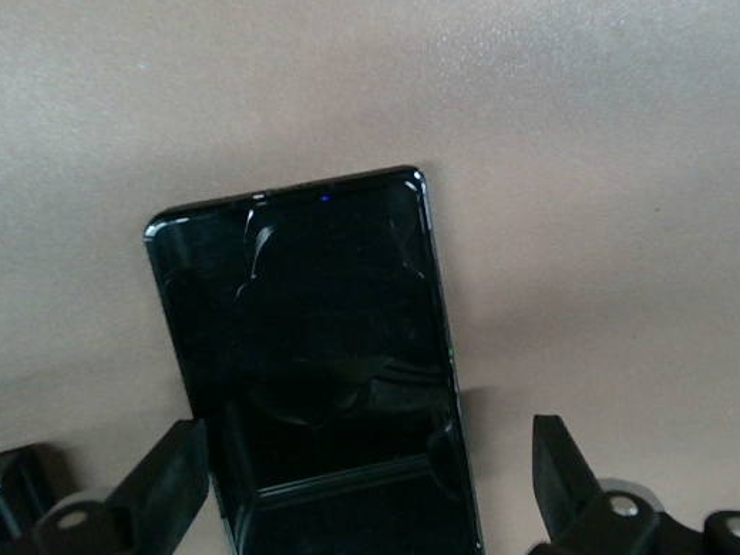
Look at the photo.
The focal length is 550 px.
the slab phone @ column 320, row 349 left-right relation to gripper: Left.
